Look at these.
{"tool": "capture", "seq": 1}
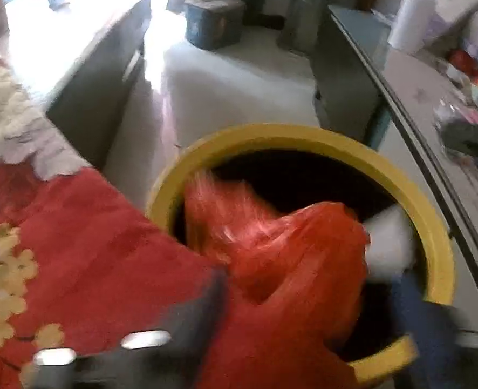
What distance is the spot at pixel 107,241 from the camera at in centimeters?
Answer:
17.1
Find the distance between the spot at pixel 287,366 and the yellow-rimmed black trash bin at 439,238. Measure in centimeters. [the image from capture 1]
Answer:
21.9
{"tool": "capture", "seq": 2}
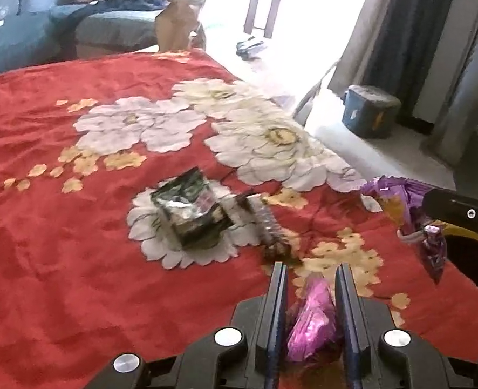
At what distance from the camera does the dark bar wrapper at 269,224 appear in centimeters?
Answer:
25.8
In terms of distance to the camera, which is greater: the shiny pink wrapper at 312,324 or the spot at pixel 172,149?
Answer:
spot at pixel 172,149
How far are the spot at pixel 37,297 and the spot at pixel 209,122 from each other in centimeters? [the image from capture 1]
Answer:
113.6
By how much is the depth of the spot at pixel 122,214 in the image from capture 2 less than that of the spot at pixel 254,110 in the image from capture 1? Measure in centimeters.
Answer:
103.7
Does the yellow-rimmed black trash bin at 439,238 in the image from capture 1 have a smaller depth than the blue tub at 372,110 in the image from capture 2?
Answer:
Yep.
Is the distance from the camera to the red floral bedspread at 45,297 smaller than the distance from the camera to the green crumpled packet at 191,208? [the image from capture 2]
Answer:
Yep.
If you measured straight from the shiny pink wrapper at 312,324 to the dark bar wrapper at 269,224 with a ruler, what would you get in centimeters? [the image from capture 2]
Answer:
16.8
